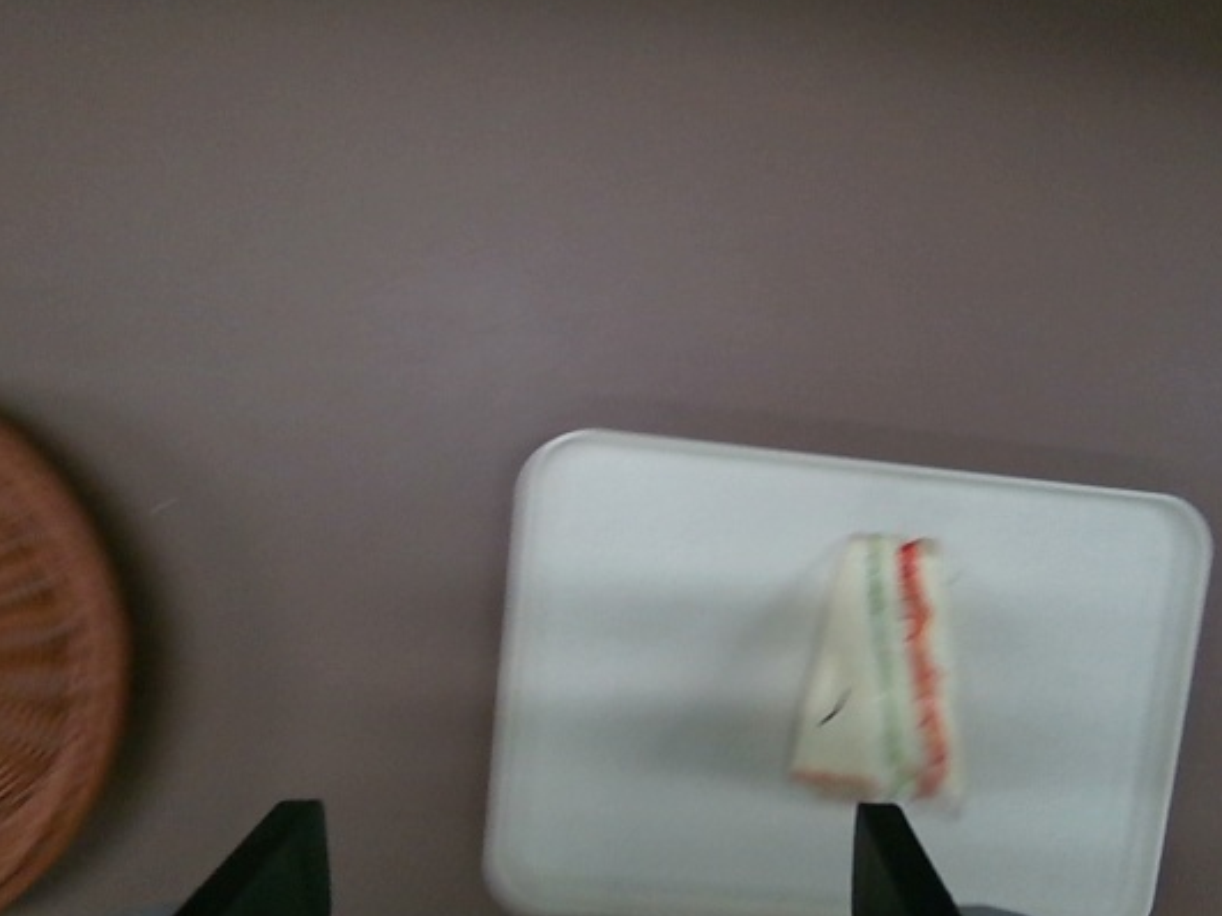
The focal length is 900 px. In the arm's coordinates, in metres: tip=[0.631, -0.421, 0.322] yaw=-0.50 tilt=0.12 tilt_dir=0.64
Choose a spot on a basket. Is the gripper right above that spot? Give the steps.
Basket: at (3, 654)
Going straight down, the gripper lands at: (609, 591)
Offset right in the image ≈ -0.312 m
Offset up in the image ≈ -0.027 m
Image right, in the arm's axes = (cos(yaw), sin(yaw)) = (cos(-0.50), sin(-0.50)) = (0.878, -0.479)
Image up, in the arm's axes = (-sin(yaw), cos(yaw)) = (0.479, 0.878)
Move = offset right × image right + offset up × image up = -0.312 × (0.878, -0.479) + (-0.027) × (0.479, 0.878) = (-0.287, 0.126) m
Goal = tip + move = (0.631, -0.421) + (-0.287, 0.126) = (0.344, -0.295) m
Distance to move = √((-0.287)² + 0.126²) = 0.313 m
Lined up (within 0.02 m)? 0.313 ≥ 0.02, so no
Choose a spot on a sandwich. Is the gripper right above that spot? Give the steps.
Sandwich: at (884, 668)
Going straight down, the gripper lands at: (609, 591)
Offset right in the image ≈ 0.151 m
Offset up in the image ≈ -0.044 m
Image right, in the arm's axes = (cos(yaw), sin(yaw)) = (cos(-0.50), sin(-0.50)) = (0.878, -0.479)
Image up, in the arm's axes = (-sin(yaw), cos(yaw)) = (0.479, 0.878)
Move = offset right × image right + offset up × image up = 0.151 × (0.878, -0.479) + (-0.044) × (0.479, 0.878) = (0.112, -0.111) m
Goal = tip + move = (0.631, -0.421) + (0.112, -0.111) = (0.743, -0.532) m
Distance to move = √(0.112² + (-0.111)²) = 0.158 m
Lined up (within 0.02 m)? 0.158 ≥ 0.02, so no
